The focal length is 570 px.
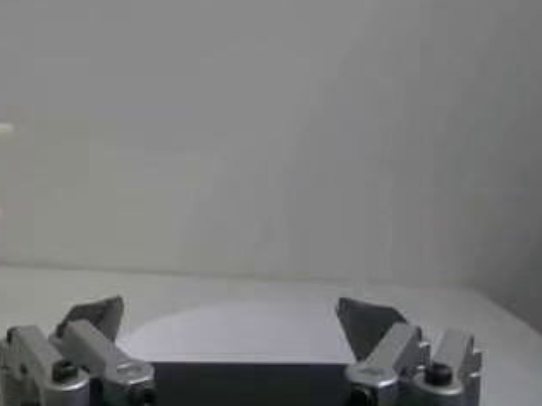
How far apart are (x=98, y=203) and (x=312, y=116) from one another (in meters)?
0.280

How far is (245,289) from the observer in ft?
2.183

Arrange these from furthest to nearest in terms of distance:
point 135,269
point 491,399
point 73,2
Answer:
1. point 135,269
2. point 73,2
3. point 491,399

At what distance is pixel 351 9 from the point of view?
2.157 ft

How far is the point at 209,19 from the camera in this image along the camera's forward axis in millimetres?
643

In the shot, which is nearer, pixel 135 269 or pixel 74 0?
pixel 74 0

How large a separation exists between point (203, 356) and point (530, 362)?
11.78 inches

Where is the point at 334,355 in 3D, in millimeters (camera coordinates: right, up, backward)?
(53, -131, -503)

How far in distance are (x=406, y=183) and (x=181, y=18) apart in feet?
1.100

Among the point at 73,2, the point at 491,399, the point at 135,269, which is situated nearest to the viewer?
the point at 491,399

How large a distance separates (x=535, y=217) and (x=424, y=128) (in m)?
0.183

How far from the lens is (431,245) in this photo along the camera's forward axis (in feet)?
2.388

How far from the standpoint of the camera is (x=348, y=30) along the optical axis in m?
0.662

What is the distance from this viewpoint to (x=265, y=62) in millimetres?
660

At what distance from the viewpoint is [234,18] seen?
0.646 metres

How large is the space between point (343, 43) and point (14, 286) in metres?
0.468

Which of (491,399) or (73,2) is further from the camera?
(73,2)

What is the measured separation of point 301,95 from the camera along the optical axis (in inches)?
26.47

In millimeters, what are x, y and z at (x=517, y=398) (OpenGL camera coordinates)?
(170, -136, -422)

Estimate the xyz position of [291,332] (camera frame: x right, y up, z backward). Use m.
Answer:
(0.017, -0.116, -0.518)

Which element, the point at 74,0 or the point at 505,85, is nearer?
the point at 74,0

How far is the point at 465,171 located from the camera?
0.713m

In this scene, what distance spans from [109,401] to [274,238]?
56.4cm
